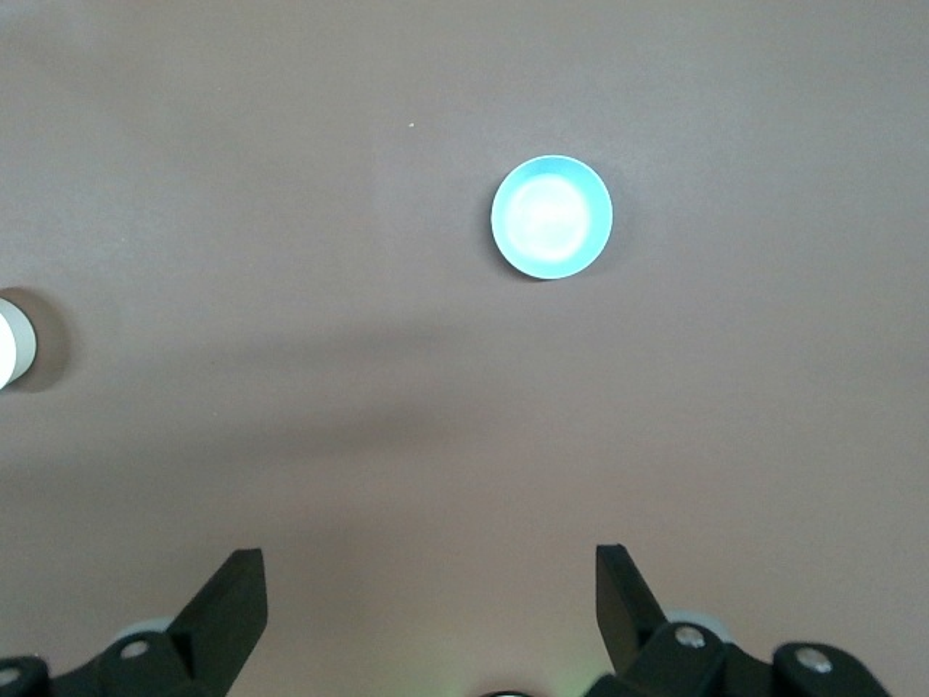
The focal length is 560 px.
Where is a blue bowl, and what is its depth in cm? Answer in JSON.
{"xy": [552, 214], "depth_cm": 59.5}
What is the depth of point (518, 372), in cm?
63.1
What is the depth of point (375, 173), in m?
0.595
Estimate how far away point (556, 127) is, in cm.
58.2
